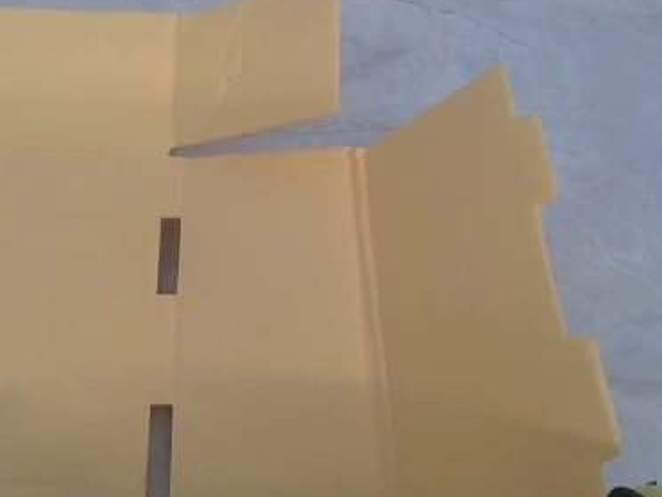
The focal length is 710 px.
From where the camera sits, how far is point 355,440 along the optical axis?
0.148m

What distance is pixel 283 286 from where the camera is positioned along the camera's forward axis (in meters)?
0.168

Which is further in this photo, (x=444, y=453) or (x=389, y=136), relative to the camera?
(x=389, y=136)

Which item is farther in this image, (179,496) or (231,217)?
(231,217)

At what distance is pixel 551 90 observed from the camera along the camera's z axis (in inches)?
8.82

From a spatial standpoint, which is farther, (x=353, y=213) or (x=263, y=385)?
(x=353, y=213)

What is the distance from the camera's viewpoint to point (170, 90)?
199mm

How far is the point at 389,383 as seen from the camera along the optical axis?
15.6 centimetres

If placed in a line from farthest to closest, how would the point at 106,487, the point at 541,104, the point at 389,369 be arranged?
1. the point at 541,104
2. the point at 389,369
3. the point at 106,487

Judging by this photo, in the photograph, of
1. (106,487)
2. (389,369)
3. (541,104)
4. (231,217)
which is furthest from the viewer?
(541,104)

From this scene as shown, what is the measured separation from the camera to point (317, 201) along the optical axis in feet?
0.606

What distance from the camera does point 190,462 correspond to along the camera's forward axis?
14.0 centimetres

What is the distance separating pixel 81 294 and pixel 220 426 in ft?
0.150

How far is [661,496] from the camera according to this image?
0.294 ft

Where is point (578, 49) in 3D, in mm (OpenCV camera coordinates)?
(79, -64, 238)

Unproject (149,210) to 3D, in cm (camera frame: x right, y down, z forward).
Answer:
(-4.6, -1.0, 17.5)

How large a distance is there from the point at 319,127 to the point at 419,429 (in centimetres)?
9.3

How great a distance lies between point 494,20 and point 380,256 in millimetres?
111

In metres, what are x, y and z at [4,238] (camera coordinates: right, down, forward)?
(-0.079, -0.002, 0.163)

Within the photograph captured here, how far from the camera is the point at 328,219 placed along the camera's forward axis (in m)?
0.182

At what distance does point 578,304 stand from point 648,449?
0.037 meters

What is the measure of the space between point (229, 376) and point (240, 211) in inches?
1.81

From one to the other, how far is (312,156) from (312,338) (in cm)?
5.6
